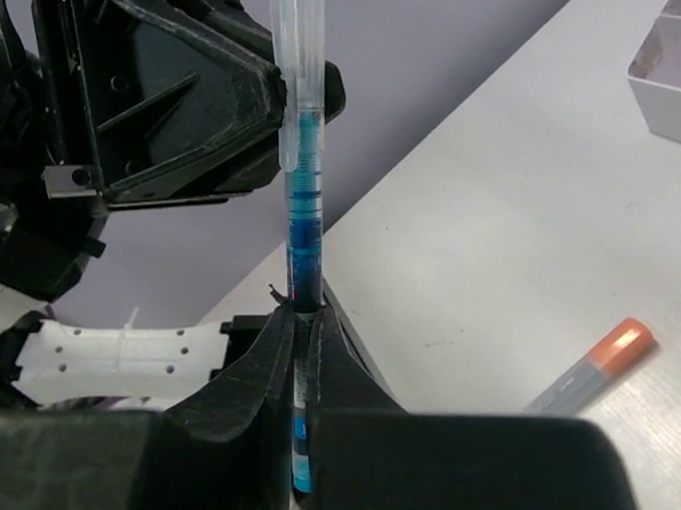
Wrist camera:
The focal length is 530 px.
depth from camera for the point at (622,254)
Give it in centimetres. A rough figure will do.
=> 43 centimetres
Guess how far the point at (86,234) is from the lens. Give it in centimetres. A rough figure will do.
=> 29 centimetres
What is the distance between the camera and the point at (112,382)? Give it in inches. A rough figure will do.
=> 17 inches
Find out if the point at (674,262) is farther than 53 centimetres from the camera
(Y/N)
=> N
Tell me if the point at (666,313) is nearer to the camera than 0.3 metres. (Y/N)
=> N
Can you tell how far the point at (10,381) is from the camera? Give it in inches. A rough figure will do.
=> 17 inches
